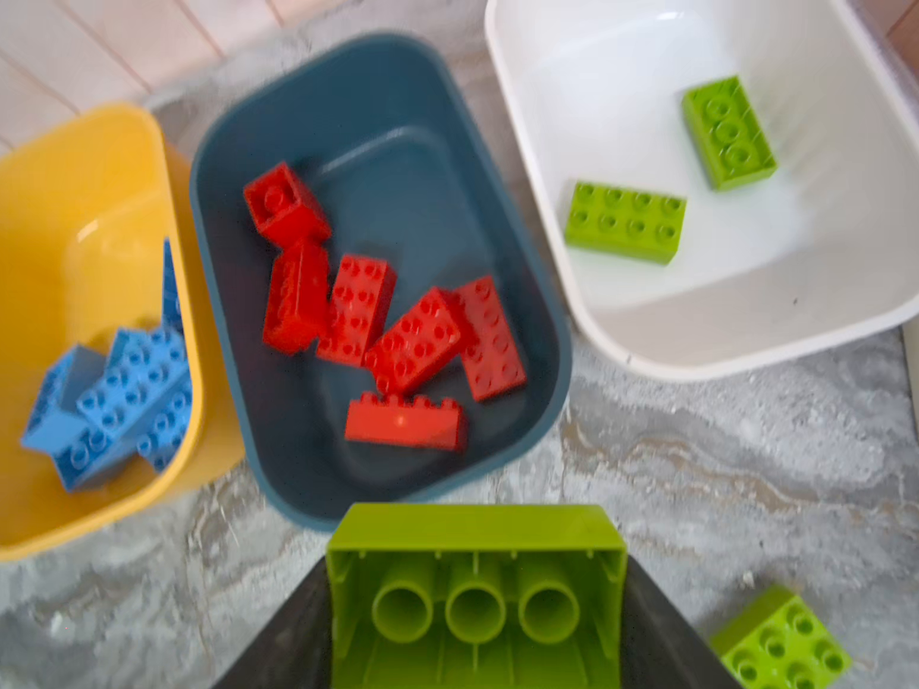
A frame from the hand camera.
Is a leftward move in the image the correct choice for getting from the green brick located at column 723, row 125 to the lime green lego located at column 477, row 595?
yes
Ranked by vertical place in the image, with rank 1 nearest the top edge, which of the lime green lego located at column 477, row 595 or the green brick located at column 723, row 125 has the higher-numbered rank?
the lime green lego
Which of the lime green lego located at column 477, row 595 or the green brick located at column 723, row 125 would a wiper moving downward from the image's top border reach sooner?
the green brick
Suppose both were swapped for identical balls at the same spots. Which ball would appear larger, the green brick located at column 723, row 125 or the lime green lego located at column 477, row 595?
the lime green lego
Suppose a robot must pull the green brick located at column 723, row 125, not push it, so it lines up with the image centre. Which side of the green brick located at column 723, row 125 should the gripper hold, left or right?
left
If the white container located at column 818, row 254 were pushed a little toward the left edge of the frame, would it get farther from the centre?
no
